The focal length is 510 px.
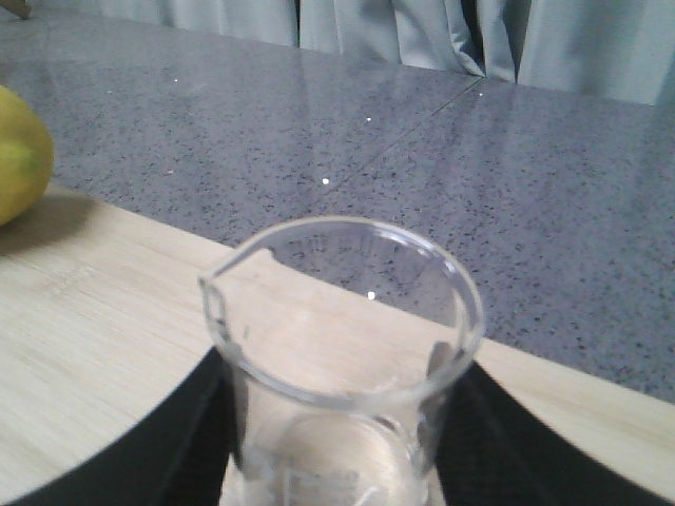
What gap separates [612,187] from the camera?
0.944 ft

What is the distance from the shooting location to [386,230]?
0.105m

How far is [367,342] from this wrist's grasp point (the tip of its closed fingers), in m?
0.011

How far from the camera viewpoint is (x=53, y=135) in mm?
356

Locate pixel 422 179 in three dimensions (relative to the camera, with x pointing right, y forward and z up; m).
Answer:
(0.047, 0.297, 0.036)

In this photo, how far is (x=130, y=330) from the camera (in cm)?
17.0

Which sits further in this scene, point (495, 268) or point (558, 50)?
point (558, 50)

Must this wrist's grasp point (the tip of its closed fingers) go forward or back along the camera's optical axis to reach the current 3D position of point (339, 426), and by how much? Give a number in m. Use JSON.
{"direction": "back", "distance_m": 0.031}

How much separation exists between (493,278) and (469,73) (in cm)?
29.4

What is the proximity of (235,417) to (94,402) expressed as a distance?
0.066 metres

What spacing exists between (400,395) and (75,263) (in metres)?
0.168

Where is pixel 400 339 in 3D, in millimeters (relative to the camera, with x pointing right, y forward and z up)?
(14, 122, -23)

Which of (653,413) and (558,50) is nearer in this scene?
(653,413)

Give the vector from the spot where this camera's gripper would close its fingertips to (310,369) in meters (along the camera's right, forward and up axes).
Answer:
(-0.008, 0.012, 0.000)

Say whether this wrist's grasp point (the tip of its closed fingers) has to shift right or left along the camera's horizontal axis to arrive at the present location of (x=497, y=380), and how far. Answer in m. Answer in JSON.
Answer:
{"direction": "right", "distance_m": 0.045}

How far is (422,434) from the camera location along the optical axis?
0.094m

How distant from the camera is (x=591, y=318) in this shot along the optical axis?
19.9cm

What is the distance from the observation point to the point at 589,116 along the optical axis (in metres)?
0.377

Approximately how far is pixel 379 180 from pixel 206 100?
0.627 ft

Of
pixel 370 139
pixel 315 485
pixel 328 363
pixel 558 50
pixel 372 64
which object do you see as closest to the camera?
pixel 315 485

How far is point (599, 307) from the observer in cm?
20.5

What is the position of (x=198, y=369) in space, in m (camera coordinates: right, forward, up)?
(-0.027, 0.100, -0.025)

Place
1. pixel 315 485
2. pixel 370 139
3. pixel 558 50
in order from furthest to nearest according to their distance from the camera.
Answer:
pixel 558 50 → pixel 370 139 → pixel 315 485

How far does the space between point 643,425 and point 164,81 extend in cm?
43.7

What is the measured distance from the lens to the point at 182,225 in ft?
0.848

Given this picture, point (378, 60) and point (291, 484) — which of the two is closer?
point (291, 484)

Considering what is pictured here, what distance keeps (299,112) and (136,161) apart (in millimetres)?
127
